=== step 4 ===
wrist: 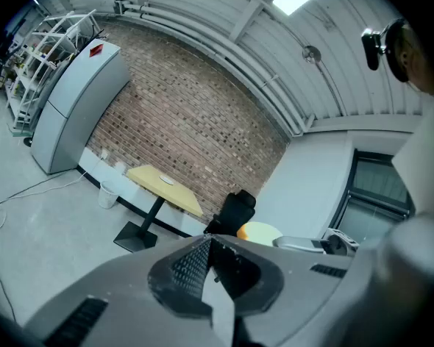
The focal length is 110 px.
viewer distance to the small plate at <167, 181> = 1009mm.
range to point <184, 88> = 1342mm.
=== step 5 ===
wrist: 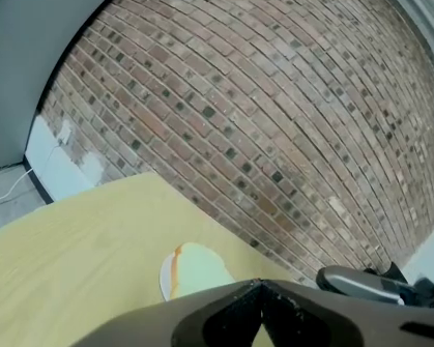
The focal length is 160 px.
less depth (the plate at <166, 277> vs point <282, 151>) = The plate at <166, 277>.
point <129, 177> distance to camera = 396mm.
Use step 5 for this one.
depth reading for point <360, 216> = 576mm.
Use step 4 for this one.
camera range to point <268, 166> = 1956mm.
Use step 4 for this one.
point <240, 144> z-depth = 1721mm.
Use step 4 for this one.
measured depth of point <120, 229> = 881mm.
